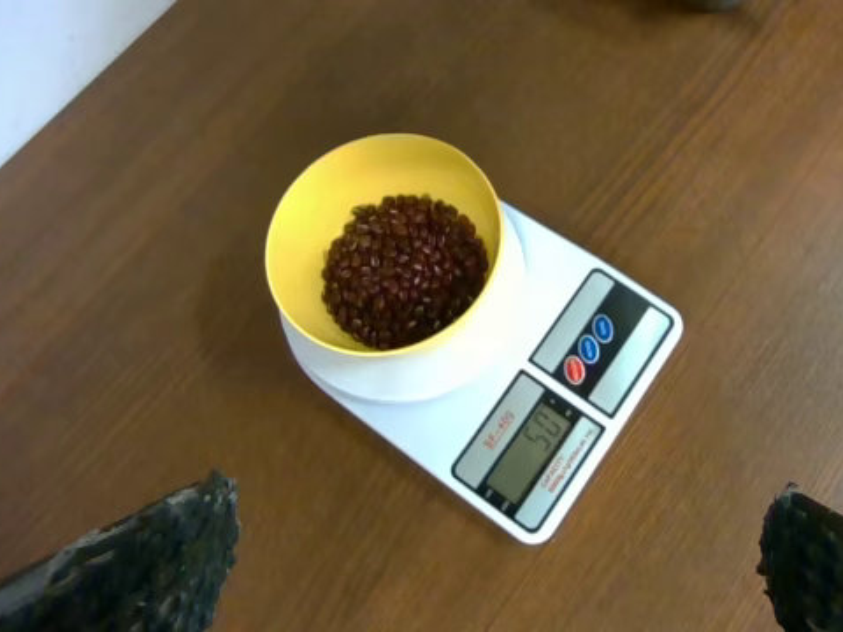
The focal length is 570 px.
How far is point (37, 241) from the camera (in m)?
0.403
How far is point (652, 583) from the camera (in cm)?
29.6
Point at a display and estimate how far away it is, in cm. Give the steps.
Position in the image: (536, 441)
Opposite edges: (501, 493), (557, 412)
Span in the image = √((557 - 501)² + (493 - 412)²) = 98 px
Actual span ≈ 5.2 cm
Depth = focal length × actual span / span in the image = 570 × 5.2 / 98 = 30.2 cm
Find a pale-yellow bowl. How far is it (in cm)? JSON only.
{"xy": [389, 164], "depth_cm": 31.4}
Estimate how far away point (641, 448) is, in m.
0.318
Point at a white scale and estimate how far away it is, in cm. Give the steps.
Position in the image: (529, 388)
Opposite edges: (401, 449), (552, 231)
Span in the image = √((552 - 401)² + (449 - 231)²) = 265 px
Actual span ≈ 15.1 cm
Depth = focal length × actual span / span in the image = 570 × 15.1 / 265 = 32.5 cm
